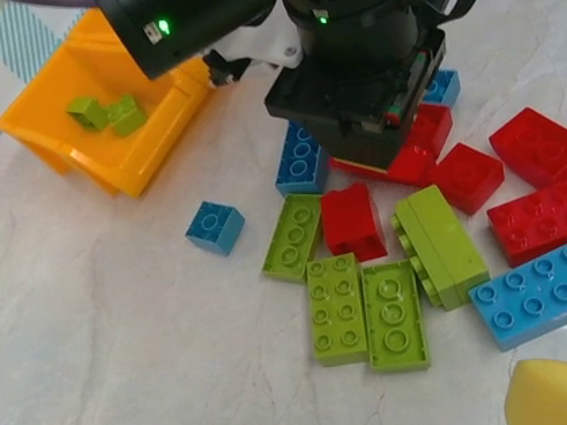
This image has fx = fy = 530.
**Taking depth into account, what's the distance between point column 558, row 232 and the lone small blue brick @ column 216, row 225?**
8.6 inches

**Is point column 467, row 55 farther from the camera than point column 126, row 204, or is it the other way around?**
point column 126, row 204

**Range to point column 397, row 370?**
12.0 inches

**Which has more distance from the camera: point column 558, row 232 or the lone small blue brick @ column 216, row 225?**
the lone small blue brick @ column 216, row 225

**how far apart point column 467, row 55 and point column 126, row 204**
12.3 inches

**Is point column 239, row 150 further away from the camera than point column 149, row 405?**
yep

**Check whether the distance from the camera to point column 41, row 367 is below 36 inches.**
yep

